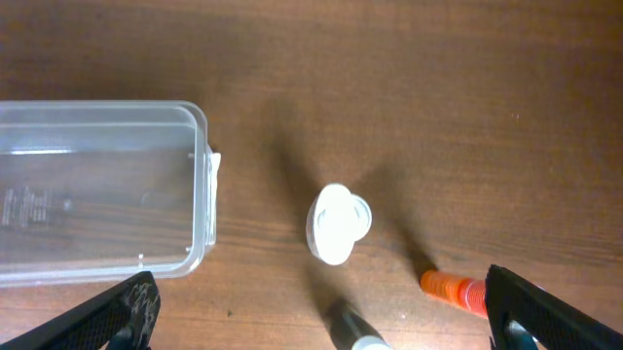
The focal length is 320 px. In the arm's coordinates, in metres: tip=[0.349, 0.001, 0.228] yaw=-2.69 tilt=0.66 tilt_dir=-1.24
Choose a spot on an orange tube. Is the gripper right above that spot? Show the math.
Orange tube: at (461, 291)
Where the gripper would land: (289, 259)
Error right in the image ≈ 0.142 m
Error up in the image ≈ -0.023 m
Image right, in the arm's axes = (cos(yaw), sin(yaw)) = (cos(-2.69), sin(-2.69)) = (-0.900, -0.436)
Image up, in the arm's axes = (-sin(yaw), cos(yaw)) = (0.436, -0.900)
Move = error right × image right + error up × image up = 0.142 × (-0.900, -0.436) + (-0.023) × (0.436, -0.900) = (-0.138, -0.041) m
New position = tip + move = (0.349, 0.001) + (-0.138, -0.041) = (0.211, -0.040) m
Length of the move = √((-0.138)² + (-0.041)²) = 0.144 m
Lined up (within 0.02 m)? 0.144 ≥ 0.02, so no
